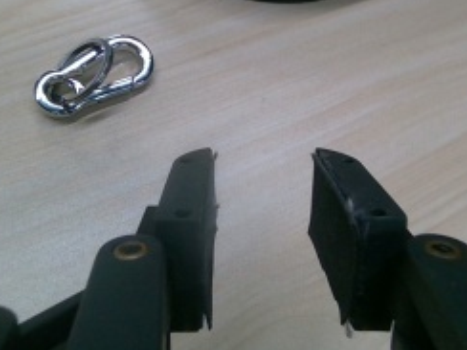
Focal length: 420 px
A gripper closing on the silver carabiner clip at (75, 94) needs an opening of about 2.7 centimetres.
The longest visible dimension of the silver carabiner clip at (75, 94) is 4.7 centimetres.
